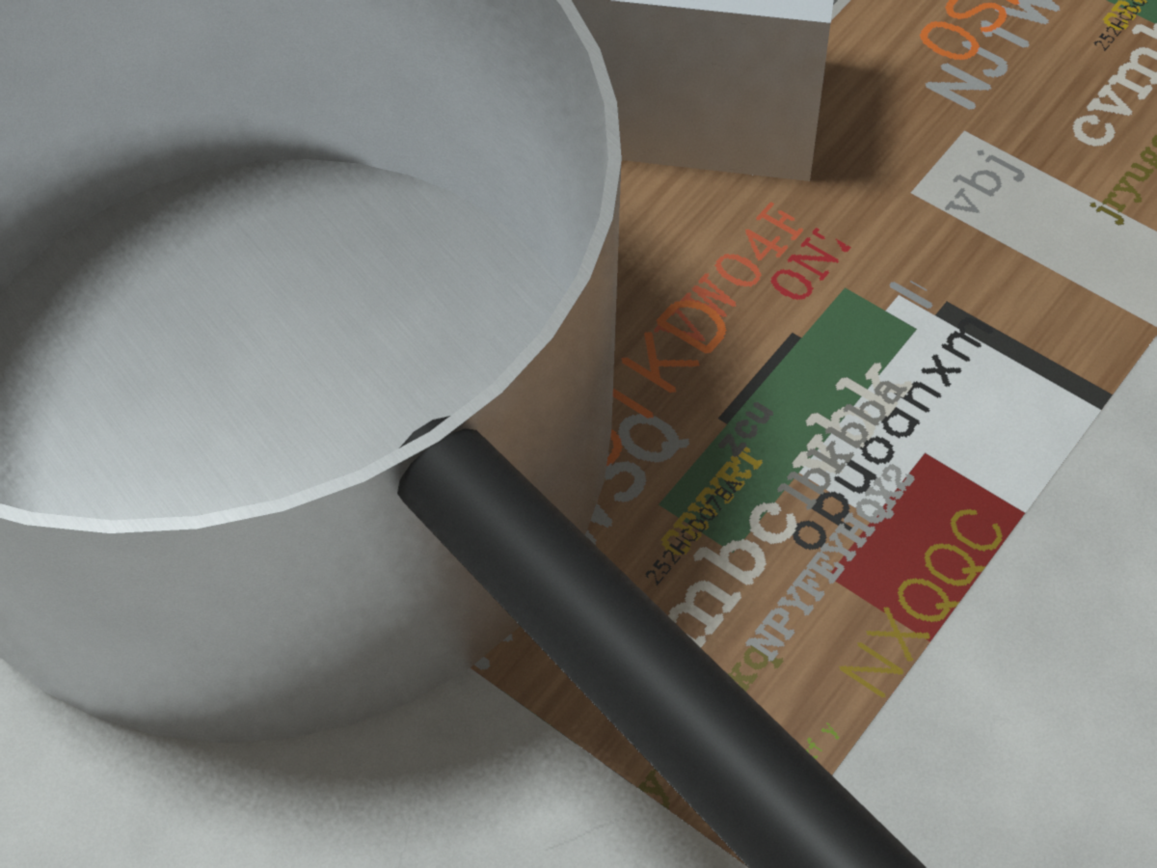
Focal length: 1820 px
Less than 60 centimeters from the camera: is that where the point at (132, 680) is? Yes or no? yes
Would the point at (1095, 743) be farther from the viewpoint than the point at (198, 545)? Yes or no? yes
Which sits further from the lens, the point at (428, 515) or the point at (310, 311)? The point at (310, 311) is further.
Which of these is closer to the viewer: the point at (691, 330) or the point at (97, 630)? The closer one is the point at (97, 630).
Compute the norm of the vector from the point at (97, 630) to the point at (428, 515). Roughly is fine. I'd say 9 centimeters.
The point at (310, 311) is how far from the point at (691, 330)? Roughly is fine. Best guess: 11 centimeters.
